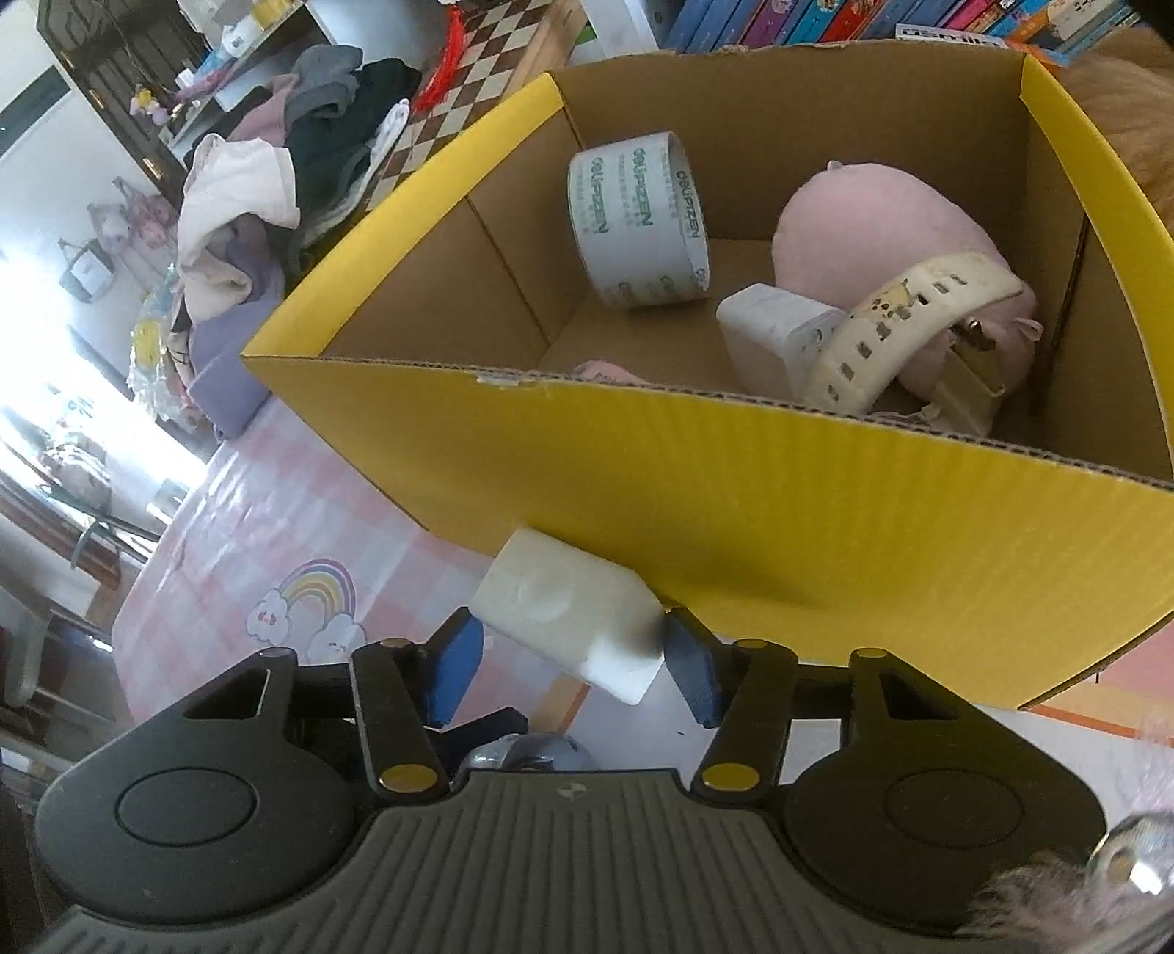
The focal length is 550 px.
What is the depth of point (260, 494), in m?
0.318
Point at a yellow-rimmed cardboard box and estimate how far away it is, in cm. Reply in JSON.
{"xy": [1012, 564], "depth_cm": 6.0}
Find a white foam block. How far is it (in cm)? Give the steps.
Pixel: (569, 604)
Endpoints: (550, 660), (607, 560)
Apparent size = √((607 − 550)² + (660 − 560)²) = 115 px
Physical size ≈ 2.9 cm
Depth = focal length × physical size / apparent size = 550 × 2.9 / 115 = 13.9 cm
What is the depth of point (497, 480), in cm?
13.2
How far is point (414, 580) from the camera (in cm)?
22.8
